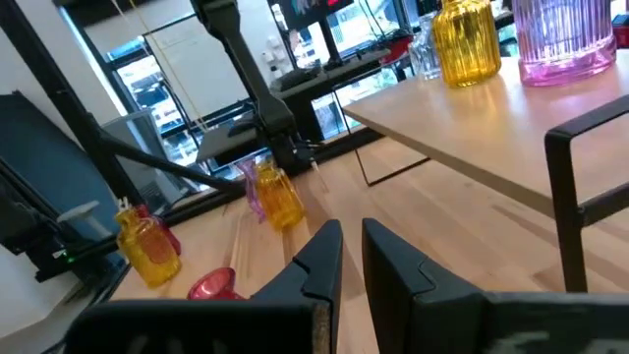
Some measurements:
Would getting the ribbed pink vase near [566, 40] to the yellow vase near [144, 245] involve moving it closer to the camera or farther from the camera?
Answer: Farther.
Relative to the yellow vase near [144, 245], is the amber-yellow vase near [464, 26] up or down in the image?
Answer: Up.
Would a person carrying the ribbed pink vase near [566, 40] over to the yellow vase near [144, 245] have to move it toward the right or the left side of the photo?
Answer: Left.
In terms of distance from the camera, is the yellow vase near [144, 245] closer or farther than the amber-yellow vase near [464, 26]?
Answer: Farther.
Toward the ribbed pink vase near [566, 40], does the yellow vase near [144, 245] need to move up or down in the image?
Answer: Up.
